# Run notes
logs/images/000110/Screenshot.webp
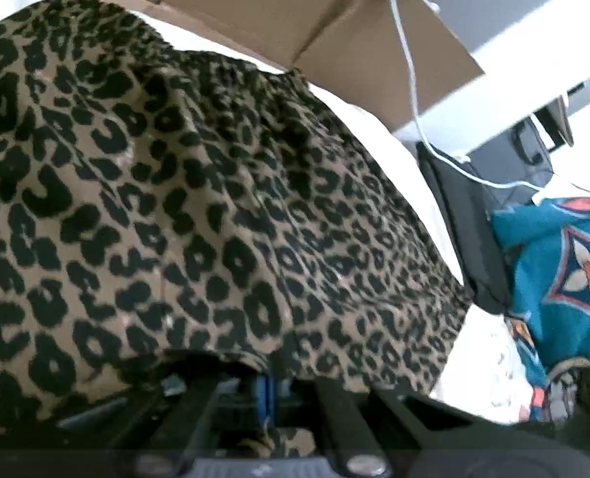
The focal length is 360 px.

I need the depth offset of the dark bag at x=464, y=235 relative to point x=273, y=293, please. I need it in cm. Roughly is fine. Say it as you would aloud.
thirty-one centimetres
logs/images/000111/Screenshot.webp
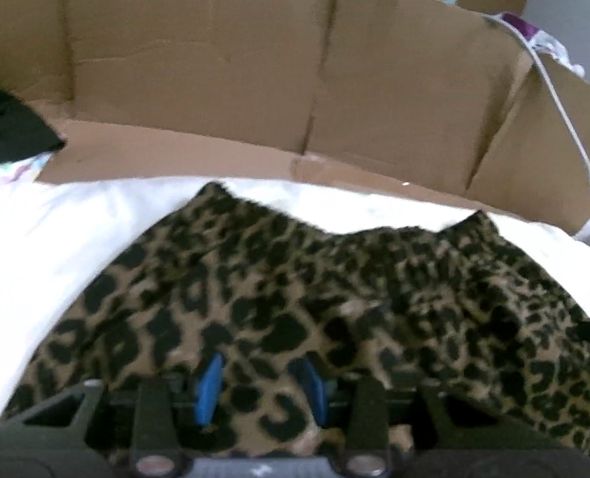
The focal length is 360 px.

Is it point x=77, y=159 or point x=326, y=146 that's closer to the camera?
point x=77, y=159
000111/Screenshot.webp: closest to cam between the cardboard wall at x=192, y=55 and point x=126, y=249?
point x=126, y=249
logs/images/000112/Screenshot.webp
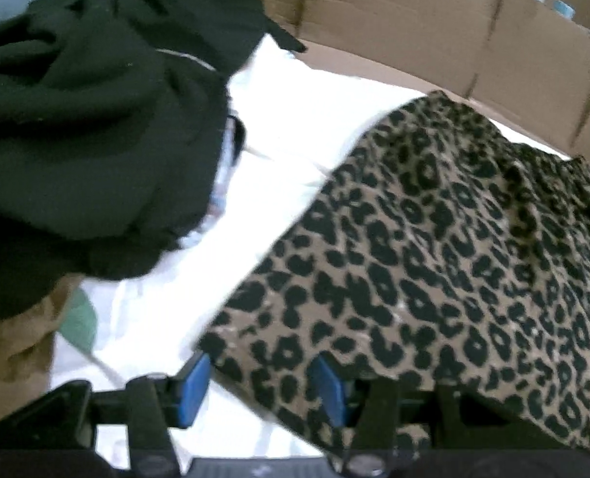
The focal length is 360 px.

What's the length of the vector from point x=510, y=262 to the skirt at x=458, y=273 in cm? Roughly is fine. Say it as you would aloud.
six centimetres
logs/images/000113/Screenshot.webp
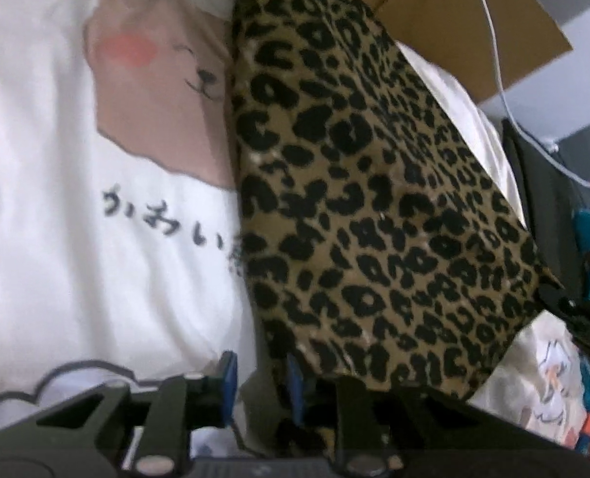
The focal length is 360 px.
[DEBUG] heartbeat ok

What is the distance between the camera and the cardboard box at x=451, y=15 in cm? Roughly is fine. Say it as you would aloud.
thirty-eight centimetres
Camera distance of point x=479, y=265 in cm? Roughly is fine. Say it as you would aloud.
twenty-six centimetres
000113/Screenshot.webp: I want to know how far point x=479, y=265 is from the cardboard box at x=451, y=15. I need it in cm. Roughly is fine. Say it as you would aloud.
thirty-four centimetres
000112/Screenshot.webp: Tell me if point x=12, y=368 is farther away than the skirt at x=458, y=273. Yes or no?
no
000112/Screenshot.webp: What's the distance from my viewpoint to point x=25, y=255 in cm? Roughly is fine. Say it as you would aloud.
twelve centimetres
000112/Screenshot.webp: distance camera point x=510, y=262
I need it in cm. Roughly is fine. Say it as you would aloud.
twenty-eight centimetres
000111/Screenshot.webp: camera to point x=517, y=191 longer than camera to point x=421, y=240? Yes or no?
yes
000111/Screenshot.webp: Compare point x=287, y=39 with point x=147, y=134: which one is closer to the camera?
point x=287, y=39
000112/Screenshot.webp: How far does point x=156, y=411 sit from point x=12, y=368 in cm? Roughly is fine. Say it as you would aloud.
thirteen centimetres
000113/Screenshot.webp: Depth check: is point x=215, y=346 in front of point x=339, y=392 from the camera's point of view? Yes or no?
no
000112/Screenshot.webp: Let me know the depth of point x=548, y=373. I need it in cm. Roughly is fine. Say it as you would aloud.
twenty-two centimetres
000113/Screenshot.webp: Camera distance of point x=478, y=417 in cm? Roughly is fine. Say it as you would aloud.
seven centimetres
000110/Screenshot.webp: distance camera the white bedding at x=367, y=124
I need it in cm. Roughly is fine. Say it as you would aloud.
forty-nine centimetres
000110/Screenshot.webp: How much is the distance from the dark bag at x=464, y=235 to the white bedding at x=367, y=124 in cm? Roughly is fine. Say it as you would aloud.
twenty-two centimetres
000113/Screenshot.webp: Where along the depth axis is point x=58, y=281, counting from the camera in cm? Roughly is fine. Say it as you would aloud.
twelve centimetres
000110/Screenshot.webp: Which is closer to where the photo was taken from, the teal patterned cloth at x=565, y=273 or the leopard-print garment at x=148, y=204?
the leopard-print garment
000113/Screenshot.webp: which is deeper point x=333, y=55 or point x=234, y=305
point x=333, y=55
